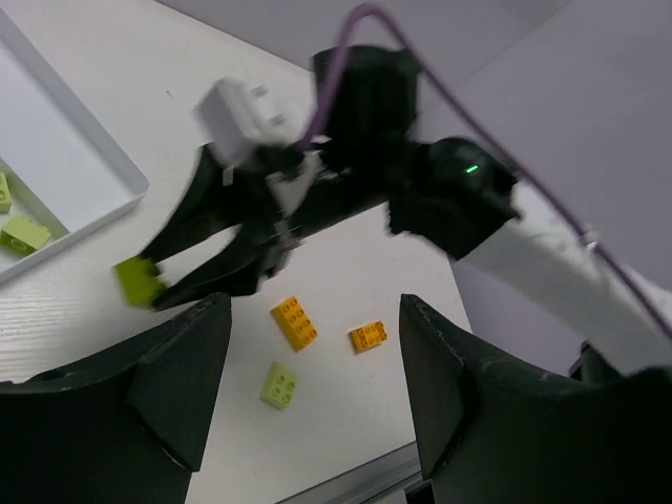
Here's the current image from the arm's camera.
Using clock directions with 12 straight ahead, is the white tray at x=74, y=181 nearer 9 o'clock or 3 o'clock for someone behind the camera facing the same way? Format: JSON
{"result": "9 o'clock"}
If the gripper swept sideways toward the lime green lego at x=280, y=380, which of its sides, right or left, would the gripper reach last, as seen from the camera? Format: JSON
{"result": "left"}
